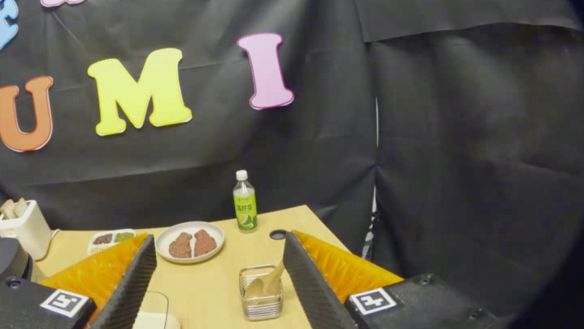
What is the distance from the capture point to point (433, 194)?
86.1cm

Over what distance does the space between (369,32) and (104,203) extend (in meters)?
1.31

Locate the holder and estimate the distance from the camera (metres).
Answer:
(262, 295), 0.416 metres

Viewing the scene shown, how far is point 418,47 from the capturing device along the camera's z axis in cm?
76.7

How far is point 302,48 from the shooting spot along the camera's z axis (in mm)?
903

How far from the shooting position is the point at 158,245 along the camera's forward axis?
0.64 meters

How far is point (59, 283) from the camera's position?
0.203 ft

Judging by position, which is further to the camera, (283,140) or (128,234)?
(283,140)

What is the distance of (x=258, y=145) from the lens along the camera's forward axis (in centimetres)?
92.7

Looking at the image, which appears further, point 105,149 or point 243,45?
point 243,45

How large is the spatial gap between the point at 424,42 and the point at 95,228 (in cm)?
143.5

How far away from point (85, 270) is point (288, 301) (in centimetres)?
48.7

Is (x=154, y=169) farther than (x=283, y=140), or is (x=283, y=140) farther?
(x=283, y=140)

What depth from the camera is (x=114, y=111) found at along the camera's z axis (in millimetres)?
708

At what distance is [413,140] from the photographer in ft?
3.00

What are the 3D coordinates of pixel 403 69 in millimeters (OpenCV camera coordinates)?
(450, -375, 864)

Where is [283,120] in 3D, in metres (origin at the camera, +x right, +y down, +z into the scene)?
(-0.027, -0.183, 0.938)

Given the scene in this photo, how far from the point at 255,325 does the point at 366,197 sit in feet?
2.83
